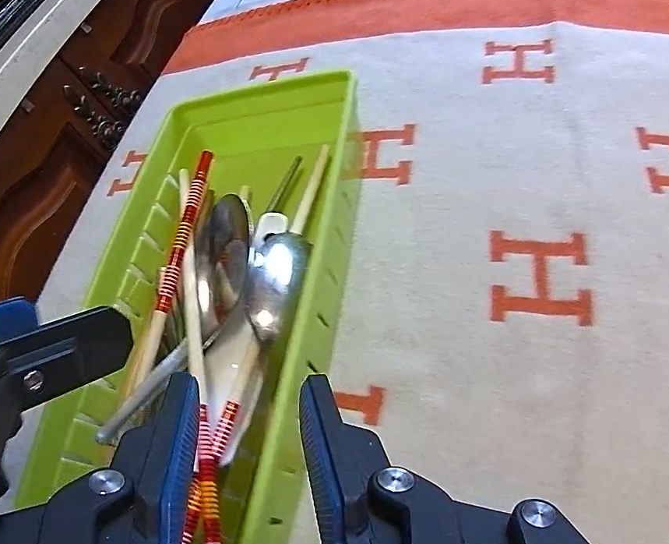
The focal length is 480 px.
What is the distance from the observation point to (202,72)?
37.3 centimetres

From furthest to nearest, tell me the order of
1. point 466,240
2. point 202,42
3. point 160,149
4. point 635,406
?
point 202,42 > point 160,149 > point 466,240 > point 635,406

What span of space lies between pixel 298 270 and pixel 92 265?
0.558 ft

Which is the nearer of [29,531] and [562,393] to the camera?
[29,531]

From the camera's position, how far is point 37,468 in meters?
0.169

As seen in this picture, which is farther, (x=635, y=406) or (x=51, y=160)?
(x=51, y=160)

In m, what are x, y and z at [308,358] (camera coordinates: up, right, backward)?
(-0.032, -0.009, -0.176)

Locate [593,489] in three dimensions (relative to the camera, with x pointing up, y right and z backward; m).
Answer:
(-0.079, 0.101, -0.148)

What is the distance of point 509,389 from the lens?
0.179 meters

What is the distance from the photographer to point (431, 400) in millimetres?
186

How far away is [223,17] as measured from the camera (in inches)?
16.35

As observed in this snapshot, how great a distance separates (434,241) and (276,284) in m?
0.078

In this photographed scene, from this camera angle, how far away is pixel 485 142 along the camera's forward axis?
0.243 metres

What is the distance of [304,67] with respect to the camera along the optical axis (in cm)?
32.8

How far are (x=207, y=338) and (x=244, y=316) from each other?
0.020m

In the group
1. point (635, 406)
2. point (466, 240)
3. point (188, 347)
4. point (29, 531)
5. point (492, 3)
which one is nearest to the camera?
point (29, 531)

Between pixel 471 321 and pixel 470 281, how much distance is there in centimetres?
1.9

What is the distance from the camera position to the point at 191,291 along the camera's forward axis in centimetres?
21.3

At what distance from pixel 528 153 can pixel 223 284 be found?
0.168 meters

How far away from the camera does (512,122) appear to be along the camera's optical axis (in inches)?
9.61

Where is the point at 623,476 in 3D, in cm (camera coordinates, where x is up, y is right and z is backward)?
(-7.5, 11.4, -14.6)

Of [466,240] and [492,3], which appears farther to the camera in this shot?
[492,3]
